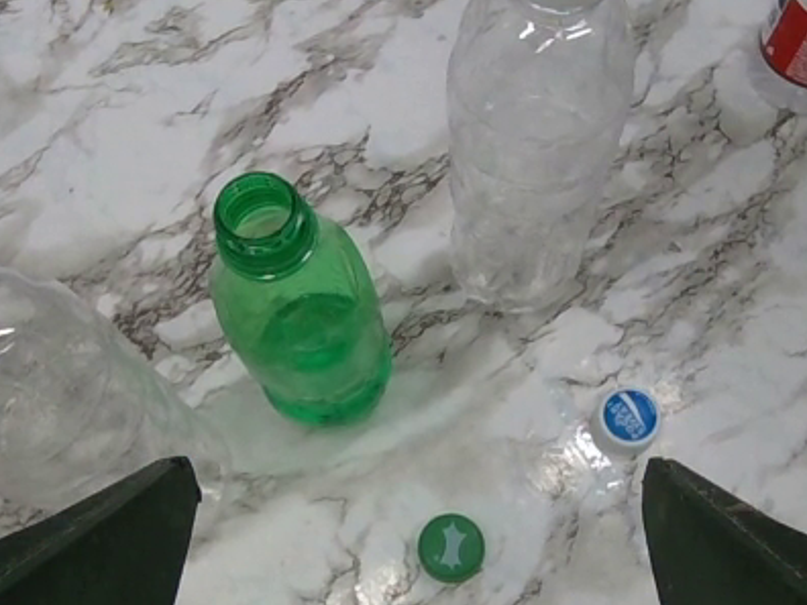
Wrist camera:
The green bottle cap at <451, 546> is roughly 29 millimeters across.
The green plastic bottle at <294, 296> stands 156 millimeters high.
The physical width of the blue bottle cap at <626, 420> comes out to 31 millimeters.
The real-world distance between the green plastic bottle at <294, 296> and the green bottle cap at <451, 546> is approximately 142 millimeters.
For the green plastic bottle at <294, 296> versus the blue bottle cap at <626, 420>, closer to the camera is the green plastic bottle.
